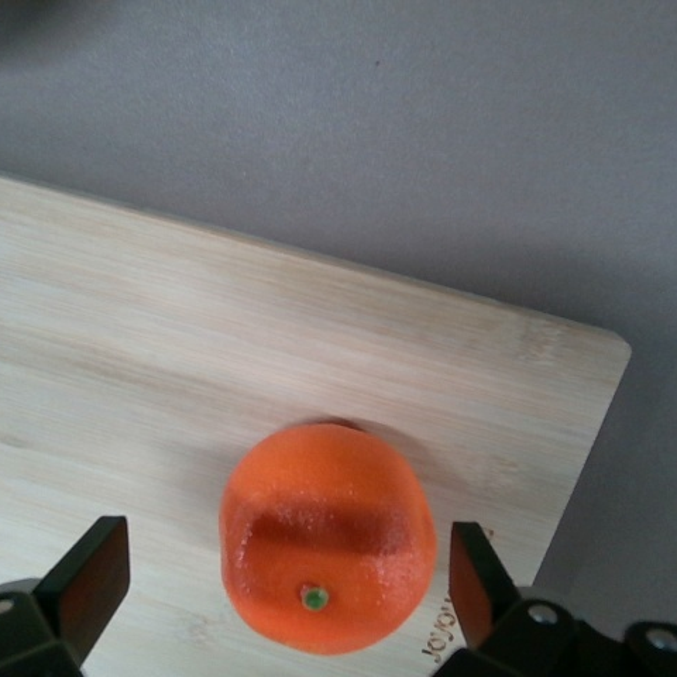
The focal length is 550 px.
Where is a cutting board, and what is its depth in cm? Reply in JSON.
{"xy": [124, 346], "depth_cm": 21.3}
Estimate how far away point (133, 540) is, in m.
0.238
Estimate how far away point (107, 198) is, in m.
0.209
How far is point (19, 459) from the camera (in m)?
0.234
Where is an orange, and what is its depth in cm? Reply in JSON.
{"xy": [327, 535], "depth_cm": 16.5}
